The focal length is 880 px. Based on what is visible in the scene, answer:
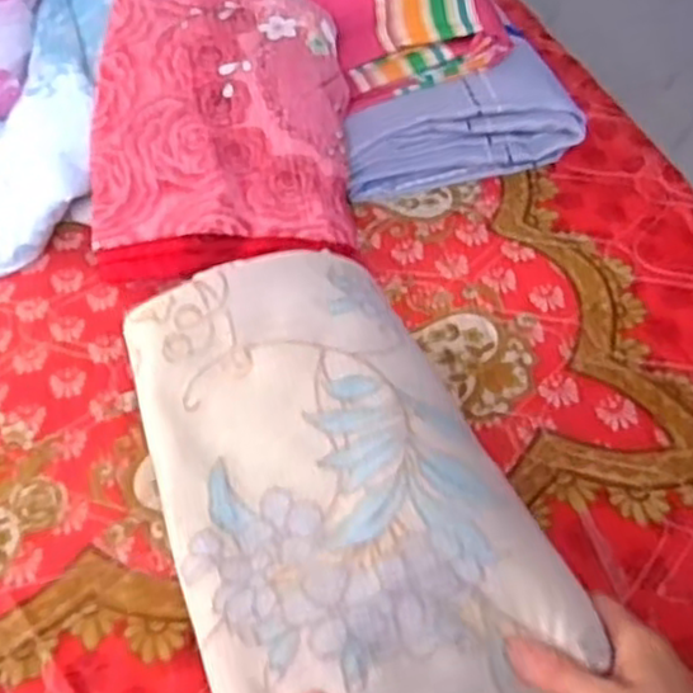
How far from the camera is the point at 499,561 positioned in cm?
52.1

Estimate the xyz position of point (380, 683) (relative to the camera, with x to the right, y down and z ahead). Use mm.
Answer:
(16, 173, 491)

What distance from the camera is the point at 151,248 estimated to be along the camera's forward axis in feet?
2.699

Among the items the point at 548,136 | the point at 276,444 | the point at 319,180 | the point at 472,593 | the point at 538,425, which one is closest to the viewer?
the point at 472,593

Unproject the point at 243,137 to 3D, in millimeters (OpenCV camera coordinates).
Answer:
(-102, -206, 837)

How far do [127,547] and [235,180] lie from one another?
34.9cm

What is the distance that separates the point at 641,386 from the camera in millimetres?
737

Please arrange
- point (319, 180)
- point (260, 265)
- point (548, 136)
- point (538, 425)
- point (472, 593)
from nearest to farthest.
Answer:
point (472, 593) → point (260, 265) → point (538, 425) → point (319, 180) → point (548, 136)

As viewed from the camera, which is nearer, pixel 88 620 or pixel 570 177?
pixel 88 620

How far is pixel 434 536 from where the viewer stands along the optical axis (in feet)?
1.723

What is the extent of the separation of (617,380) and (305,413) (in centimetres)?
29.6

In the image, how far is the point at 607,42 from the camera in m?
2.213

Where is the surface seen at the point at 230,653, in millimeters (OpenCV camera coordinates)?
(-66, 168, 517)

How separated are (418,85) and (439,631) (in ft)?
1.943

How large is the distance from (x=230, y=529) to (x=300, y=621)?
2.94 inches

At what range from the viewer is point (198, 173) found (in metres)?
0.824

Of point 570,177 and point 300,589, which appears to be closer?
point 300,589

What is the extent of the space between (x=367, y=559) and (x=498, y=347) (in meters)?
0.297

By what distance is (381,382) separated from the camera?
0.578 m

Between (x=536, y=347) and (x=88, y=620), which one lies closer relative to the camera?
(x=88, y=620)

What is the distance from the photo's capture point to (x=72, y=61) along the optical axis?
895mm

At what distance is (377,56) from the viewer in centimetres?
90.8

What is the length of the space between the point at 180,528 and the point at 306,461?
8.8cm
